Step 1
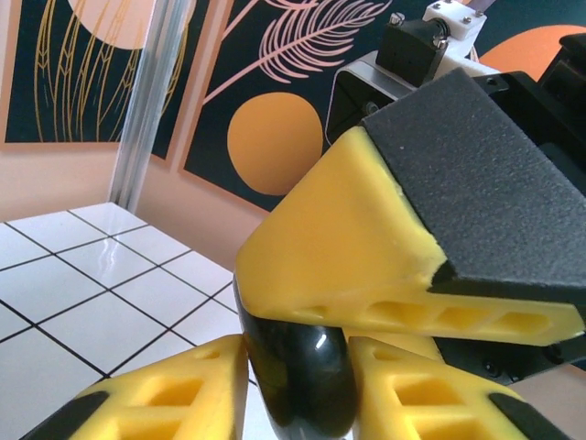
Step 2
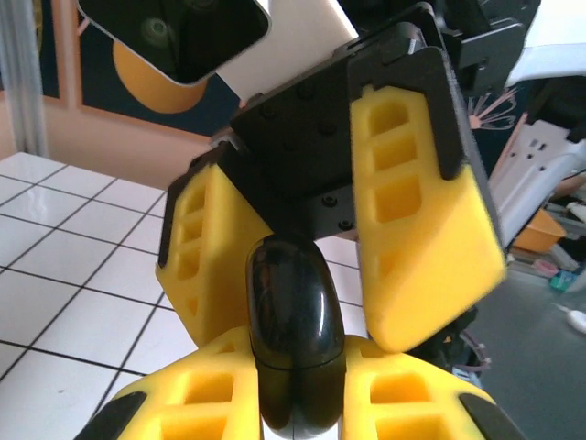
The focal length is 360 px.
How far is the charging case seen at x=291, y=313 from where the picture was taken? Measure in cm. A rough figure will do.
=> 7 cm
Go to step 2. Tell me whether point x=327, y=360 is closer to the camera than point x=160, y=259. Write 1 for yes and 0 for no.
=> 1
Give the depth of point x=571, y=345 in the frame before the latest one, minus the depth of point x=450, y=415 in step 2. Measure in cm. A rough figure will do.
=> 3 cm
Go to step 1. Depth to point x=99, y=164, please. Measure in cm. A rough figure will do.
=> 66 cm
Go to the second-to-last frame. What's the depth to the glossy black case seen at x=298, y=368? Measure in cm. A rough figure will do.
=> 7 cm
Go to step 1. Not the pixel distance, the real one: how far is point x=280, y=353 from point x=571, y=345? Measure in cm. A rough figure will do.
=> 8 cm
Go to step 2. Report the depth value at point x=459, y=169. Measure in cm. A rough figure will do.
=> 7 cm
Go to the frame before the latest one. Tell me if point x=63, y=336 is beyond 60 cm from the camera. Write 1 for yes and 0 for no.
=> 0
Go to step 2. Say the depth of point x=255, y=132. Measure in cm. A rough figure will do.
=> 14 cm
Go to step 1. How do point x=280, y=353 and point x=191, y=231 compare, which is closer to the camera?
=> Point x=280, y=353
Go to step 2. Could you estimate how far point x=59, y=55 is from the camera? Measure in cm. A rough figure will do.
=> 67 cm
